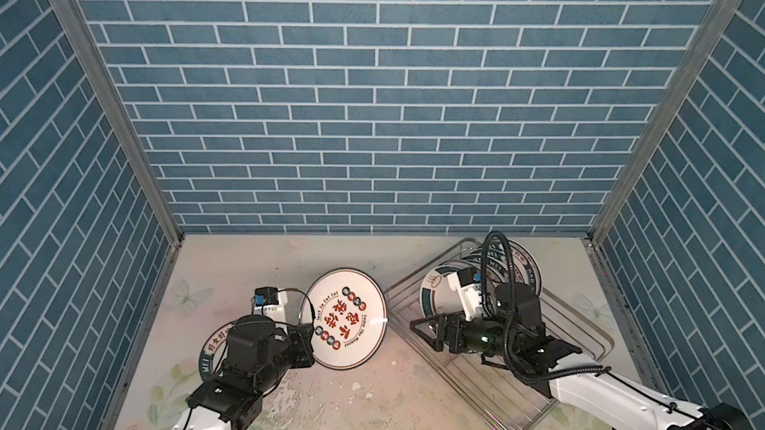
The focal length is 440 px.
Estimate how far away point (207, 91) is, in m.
0.949
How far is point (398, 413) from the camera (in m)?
0.915
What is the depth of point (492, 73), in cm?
91.9
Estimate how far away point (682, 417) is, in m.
0.477
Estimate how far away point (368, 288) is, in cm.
88.8
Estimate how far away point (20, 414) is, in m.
0.711
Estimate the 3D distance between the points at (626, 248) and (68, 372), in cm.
130.0
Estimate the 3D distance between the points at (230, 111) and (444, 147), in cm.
49.5
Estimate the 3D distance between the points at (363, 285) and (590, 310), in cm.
59.6
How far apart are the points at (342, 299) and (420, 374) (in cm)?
25.5
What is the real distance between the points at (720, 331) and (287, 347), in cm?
81.0
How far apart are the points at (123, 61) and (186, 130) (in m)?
0.175
